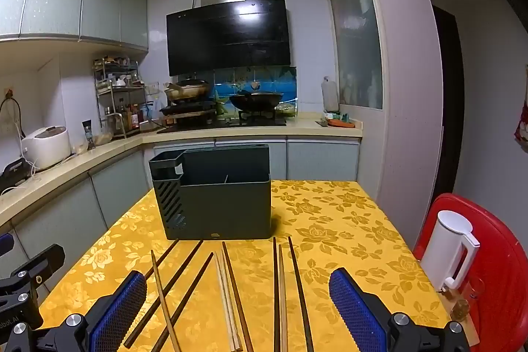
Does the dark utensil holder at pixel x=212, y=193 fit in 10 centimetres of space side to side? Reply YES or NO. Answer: NO
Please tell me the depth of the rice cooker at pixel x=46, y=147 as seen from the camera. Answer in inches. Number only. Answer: 31.0
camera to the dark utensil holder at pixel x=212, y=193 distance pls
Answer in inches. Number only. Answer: 15.2
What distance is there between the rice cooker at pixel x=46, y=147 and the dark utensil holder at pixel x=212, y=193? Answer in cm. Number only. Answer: 102.1
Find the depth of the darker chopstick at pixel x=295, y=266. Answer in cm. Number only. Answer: 34.8
